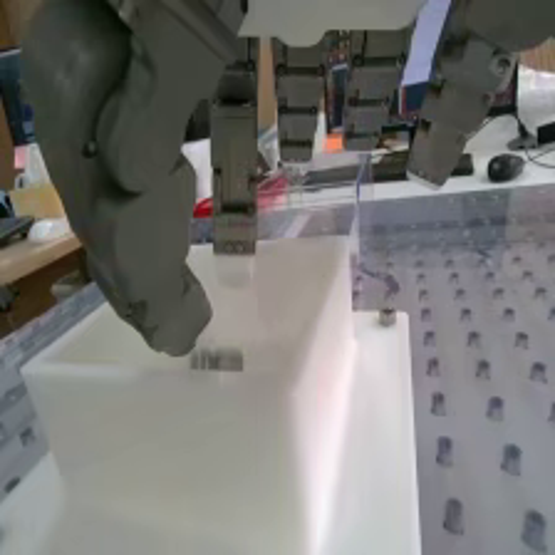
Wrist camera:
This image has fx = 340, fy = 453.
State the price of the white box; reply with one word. Unknown
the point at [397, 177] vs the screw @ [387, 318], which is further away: point at [397, 177]
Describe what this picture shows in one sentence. A dark grey robotic hand hangs over an open white box on a surface covered in repeated small marks, with a cluttered desk in the background.
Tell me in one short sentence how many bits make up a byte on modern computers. A byte is made up of eight bits.
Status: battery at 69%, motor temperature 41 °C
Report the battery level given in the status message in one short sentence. The battery level is 69%.
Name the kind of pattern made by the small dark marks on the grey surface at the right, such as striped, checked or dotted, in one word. Dotted
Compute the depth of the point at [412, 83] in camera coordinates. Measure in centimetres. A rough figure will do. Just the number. 102
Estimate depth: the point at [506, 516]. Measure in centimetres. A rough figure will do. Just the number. 12
